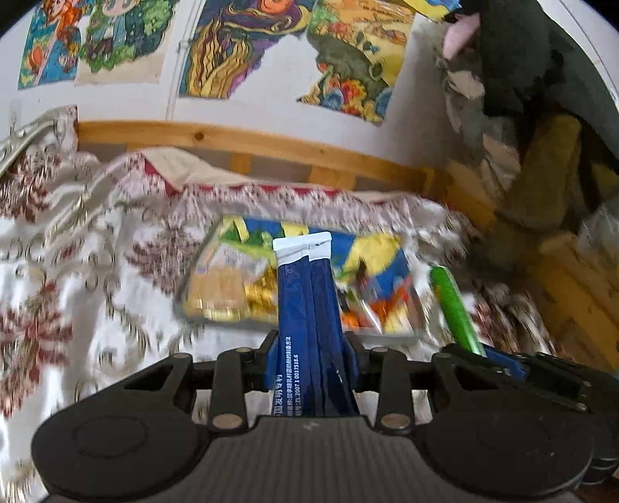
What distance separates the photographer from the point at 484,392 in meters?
0.064

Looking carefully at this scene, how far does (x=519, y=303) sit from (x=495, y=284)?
82 millimetres

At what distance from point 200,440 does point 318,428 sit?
27 mm

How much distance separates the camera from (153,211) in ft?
1.681

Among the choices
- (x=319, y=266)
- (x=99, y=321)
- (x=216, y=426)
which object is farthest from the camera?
(x=99, y=321)

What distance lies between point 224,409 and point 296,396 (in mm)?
56

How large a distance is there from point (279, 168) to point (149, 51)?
1.516 ft

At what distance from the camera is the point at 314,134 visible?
67.7 cm

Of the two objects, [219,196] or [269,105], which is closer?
[219,196]

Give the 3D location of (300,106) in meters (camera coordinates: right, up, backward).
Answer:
(-0.029, 0.400, -0.628)

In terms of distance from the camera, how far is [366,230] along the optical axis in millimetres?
609

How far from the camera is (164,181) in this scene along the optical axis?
0.482 m

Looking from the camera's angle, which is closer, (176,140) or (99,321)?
(99,321)

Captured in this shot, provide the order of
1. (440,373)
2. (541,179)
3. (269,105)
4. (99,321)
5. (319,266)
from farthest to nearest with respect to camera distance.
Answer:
(269,105)
(541,179)
(99,321)
(319,266)
(440,373)

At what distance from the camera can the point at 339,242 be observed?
1.849 ft

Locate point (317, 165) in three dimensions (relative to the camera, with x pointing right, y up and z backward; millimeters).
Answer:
(13, 248, -659)

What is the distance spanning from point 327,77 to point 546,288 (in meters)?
0.683

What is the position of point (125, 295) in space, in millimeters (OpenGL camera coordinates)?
(-278, -40, -362)

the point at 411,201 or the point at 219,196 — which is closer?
the point at 219,196

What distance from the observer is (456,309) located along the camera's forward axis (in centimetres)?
18.3

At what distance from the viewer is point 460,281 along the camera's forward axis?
50.1cm

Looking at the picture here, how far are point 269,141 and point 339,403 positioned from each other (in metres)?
0.612

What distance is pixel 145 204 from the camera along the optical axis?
0.492 meters
